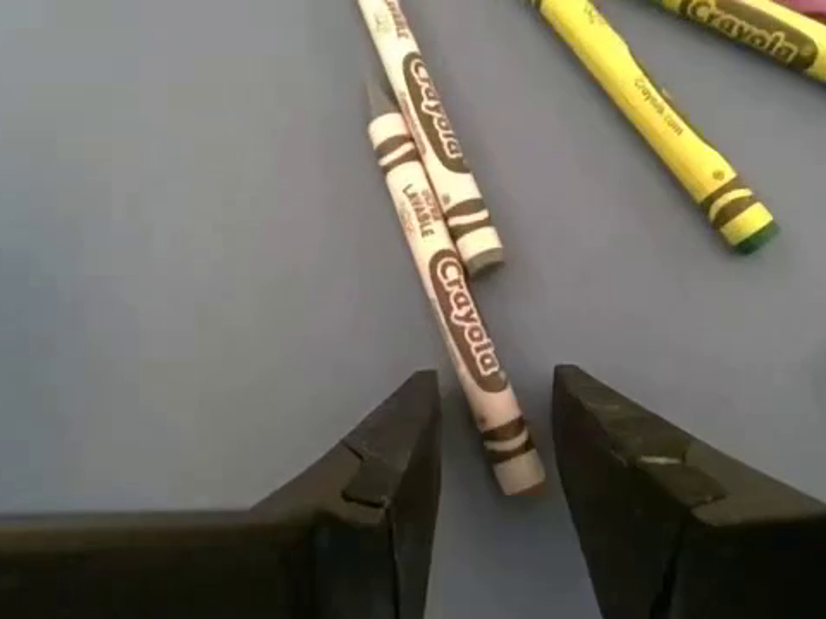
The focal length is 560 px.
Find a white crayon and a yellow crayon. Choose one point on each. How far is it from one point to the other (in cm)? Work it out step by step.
White crayon: at (505, 435), depth ≈ 10.0 cm
Yellow crayon: at (739, 215), depth ≈ 10.4 cm
Difference in the image plane ≈ 6.0 cm
Depth difference = 10.4 − 10.0 = 0.4 cm
Distance = √(difference in the image plane² + depth difference²) = √(6.0² + 0.4²) = 6.0 cm
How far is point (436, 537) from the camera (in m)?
0.104
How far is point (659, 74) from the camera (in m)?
0.117
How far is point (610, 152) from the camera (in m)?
0.115
